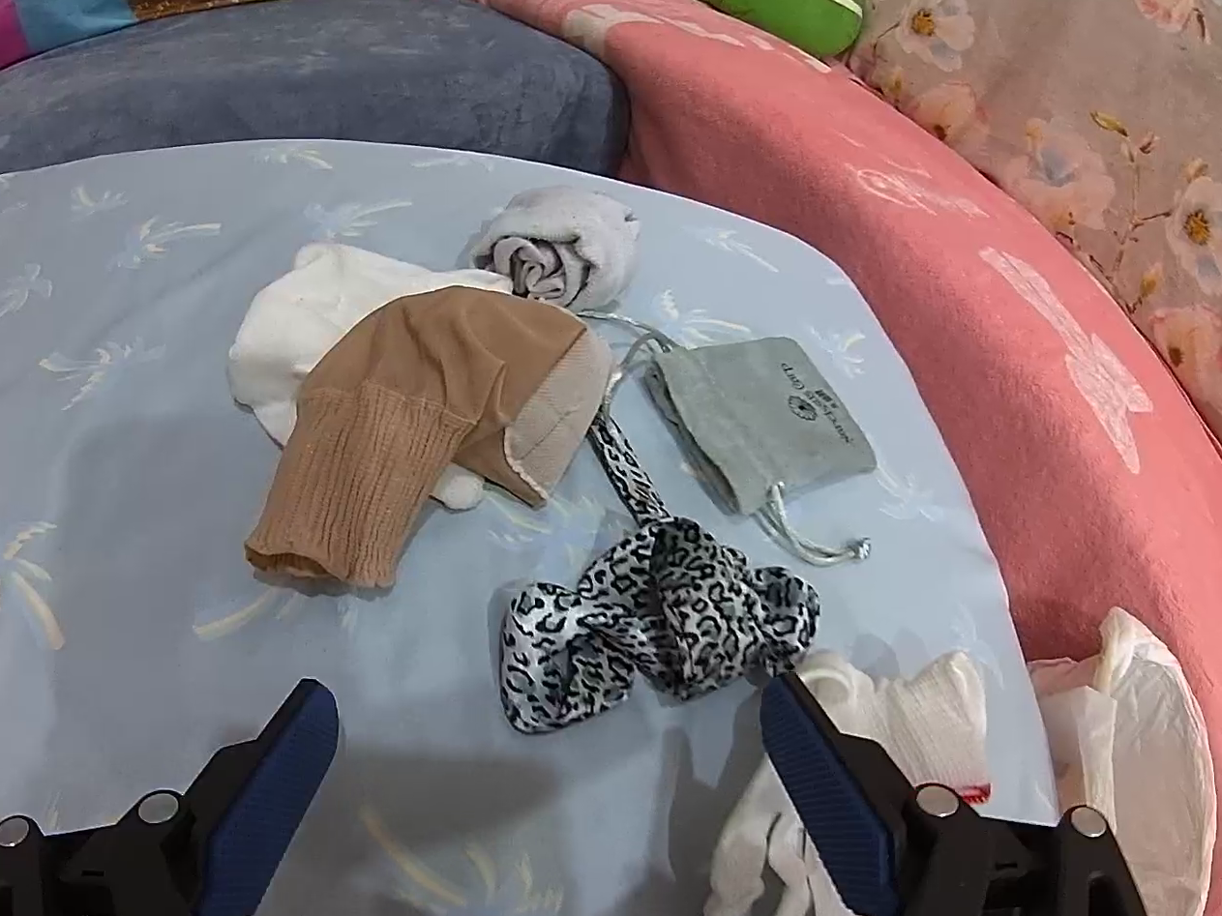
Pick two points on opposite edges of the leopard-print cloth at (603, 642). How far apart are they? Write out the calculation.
True size ≈ 7.2 cm
Opposite edges: (523, 733), (704, 529)
Size in pixels = √((704 - 523)² + (733 - 529)²) = 273 px
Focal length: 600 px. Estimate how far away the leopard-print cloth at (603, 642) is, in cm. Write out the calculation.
Distance = focal length × true size / size in pixels = 600 × 7.2 / 273 = 15.8 cm
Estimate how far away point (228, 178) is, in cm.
24.2
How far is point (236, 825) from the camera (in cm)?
6.7
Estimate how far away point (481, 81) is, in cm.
44.7
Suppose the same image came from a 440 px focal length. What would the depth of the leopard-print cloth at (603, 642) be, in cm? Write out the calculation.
Distance = focal length × true size / size in pixels = 440 × 7.2 / 273 = 11.6 cm
